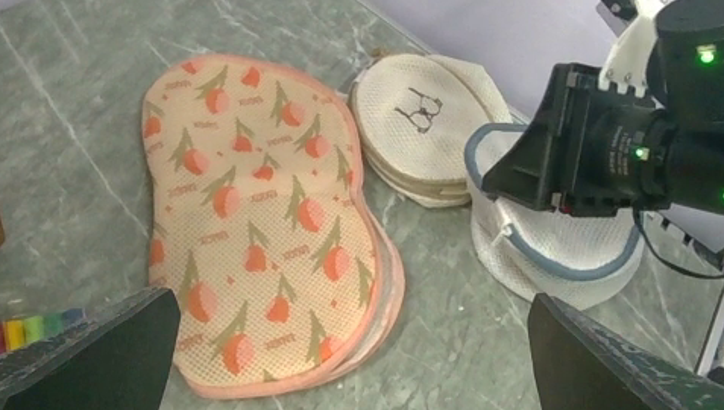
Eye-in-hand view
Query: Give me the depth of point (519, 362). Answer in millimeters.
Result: I'd say 549 mm.
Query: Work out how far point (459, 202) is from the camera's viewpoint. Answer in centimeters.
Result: 63.4 cm, roughly.
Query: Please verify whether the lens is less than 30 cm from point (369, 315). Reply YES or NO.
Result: NO
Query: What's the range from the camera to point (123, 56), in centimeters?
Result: 62.1 cm or so.
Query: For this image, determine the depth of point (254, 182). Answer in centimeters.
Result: About 53.1 cm from the camera.
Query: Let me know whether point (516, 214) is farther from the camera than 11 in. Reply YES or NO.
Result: YES
